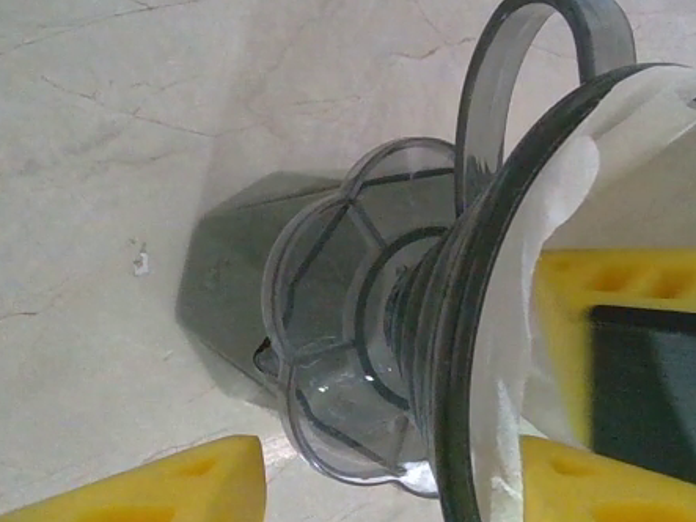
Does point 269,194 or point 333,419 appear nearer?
point 333,419

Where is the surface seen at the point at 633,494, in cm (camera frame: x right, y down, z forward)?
(3.3, 2.7, 7.0)

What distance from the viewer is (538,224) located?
85 millimetres

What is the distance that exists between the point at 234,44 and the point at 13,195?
0.317ft

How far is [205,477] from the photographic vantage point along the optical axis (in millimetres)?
78

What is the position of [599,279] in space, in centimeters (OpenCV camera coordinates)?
(4.9, 0.4, 11.8)

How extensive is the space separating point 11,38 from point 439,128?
0.575 feet

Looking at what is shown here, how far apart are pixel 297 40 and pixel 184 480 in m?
0.21

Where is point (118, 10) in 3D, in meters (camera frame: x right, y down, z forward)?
(-0.081, -0.089, 0.218)

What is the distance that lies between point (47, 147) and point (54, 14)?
0.147 ft

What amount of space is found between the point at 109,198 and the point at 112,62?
48 mm

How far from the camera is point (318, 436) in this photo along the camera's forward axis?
155 mm

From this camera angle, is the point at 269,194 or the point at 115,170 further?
the point at 269,194

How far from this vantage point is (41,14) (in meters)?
0.21

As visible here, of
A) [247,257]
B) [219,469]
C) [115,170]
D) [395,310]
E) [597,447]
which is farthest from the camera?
[247,257]

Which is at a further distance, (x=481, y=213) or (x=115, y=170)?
(x=115, y=170)

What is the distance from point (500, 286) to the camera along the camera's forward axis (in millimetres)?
82

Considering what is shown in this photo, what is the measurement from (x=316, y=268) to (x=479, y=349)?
76 mm

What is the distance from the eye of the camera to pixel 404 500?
28.6 centimetres

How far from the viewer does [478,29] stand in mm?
296

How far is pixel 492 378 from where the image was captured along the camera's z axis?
0.08 m

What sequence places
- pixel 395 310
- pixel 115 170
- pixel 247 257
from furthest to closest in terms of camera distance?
pixel 247 257 → pixel 115 170 → pixel 395 310

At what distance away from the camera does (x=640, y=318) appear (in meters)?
0.10
